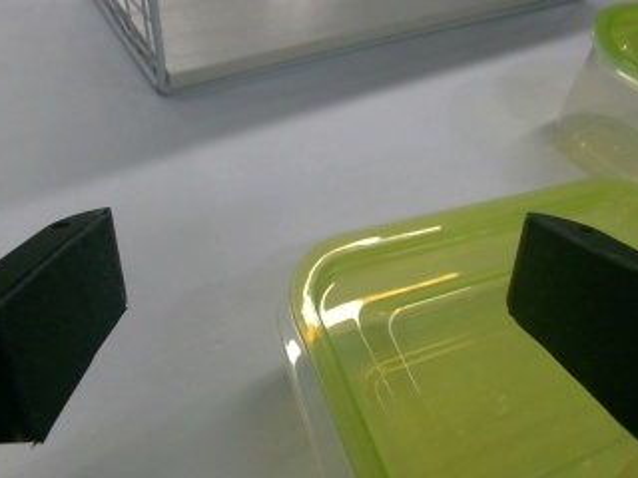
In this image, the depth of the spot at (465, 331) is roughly 0.181 metres.
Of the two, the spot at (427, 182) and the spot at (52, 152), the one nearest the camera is the spot at (52, 152).
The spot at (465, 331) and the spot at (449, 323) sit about 0.007 metres from each other.
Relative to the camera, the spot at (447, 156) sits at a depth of 0.246 metres.
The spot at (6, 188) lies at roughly 0.180 metres from the camera.
